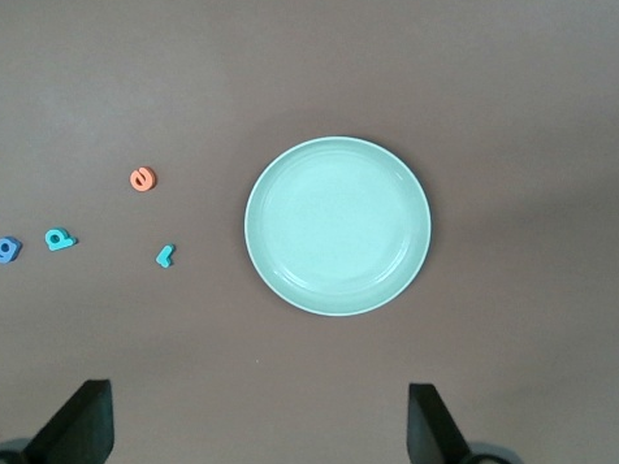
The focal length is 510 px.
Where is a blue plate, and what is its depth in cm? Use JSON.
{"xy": [337, 209], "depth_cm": 55.7}
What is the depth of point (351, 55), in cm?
52.2
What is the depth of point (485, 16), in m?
0.502
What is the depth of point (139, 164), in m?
0.568
